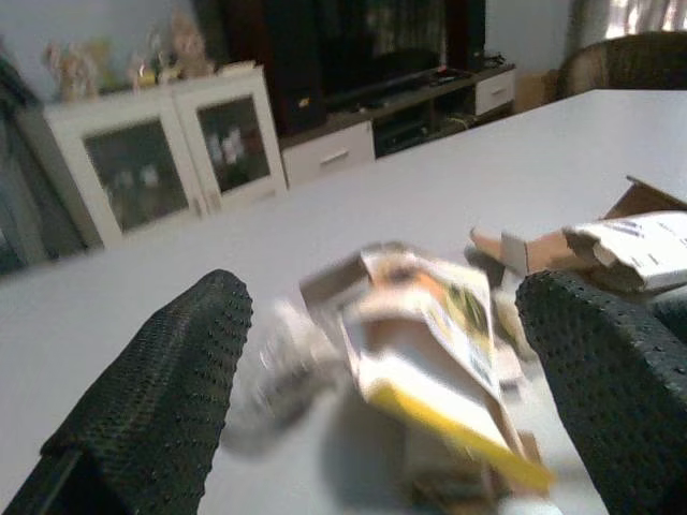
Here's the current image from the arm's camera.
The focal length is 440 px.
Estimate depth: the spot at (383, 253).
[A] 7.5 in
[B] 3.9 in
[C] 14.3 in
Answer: C
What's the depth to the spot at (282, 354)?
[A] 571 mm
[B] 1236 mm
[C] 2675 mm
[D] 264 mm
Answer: D
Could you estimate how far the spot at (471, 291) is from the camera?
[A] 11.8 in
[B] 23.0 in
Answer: A
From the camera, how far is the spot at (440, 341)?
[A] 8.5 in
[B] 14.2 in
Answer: A
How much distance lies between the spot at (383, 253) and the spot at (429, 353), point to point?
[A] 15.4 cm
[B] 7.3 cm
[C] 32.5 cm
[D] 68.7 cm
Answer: A
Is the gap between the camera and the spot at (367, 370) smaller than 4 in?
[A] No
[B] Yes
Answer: A
